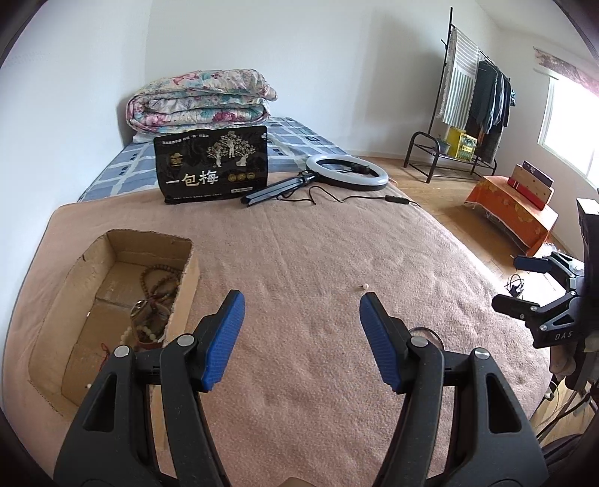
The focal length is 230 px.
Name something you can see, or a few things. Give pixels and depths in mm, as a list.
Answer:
- clothes rack (472, 97): 1413 mm
- open cardboard box (112, 247): 274 mm

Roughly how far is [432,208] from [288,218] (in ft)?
4.145

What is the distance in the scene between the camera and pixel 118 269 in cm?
27.3

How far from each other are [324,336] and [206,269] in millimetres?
191

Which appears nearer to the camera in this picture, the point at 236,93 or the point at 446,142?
the point at 236,93

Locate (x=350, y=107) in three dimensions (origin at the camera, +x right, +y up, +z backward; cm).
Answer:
(41.0, 104.8, -165.1)

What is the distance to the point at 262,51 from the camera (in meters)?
1.169

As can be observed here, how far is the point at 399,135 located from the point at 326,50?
1.102 m

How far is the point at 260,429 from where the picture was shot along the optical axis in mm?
161

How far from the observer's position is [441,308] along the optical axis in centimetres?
30.2

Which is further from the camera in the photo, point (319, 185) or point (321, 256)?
point (319, 185)

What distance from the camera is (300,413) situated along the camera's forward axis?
181 millimetres

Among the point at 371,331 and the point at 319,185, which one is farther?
the point at 319,185

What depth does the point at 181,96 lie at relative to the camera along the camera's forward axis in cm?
82.0

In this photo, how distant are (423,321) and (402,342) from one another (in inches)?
10.45

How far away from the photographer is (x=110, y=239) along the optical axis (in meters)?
0.264

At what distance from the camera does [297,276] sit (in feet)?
1.086

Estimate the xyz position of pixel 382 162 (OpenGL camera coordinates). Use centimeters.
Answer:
(74.9, 67.3, -193.3)
